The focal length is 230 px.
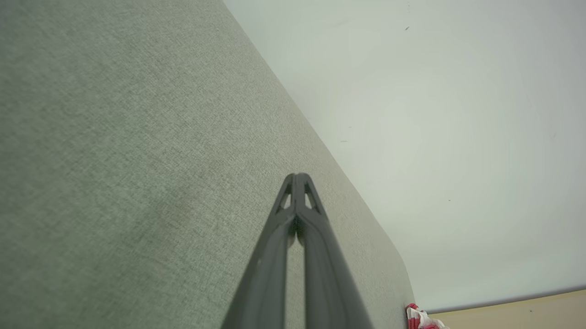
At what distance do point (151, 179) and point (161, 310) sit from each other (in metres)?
0.062

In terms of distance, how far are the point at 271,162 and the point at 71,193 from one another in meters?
0.148

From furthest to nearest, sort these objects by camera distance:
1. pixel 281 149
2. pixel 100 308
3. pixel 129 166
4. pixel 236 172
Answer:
1. pixel 281 149
2. pixel 236 172
3. pixel 129 166
4. pixel 100 308

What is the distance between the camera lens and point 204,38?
0.211m

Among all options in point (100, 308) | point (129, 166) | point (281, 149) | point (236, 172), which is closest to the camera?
point (100, 308)

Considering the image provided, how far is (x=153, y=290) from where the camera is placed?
0.332ft

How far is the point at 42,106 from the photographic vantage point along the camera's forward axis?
89 mm

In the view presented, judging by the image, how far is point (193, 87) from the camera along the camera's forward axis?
6.73 inches

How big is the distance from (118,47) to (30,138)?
0.074 meters

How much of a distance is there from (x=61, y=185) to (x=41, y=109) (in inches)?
1.26

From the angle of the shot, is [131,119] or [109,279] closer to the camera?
[109,279]

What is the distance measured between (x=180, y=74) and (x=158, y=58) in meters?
0.016

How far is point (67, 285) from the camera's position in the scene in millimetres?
79

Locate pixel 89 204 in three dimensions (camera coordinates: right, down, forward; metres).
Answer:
(-0.084, 0.020, 0.093)

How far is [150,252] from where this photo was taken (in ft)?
0.349

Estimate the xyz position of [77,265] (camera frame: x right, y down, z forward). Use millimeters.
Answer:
(-80, 40, 83)

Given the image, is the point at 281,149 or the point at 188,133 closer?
the point at 188,133

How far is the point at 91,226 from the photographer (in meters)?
0.092

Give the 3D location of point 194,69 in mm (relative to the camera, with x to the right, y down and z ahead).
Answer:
(-76, -69, 179)

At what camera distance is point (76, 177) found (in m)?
0.092

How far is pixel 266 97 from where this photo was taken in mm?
276

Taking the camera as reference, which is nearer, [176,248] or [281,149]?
[176,248]
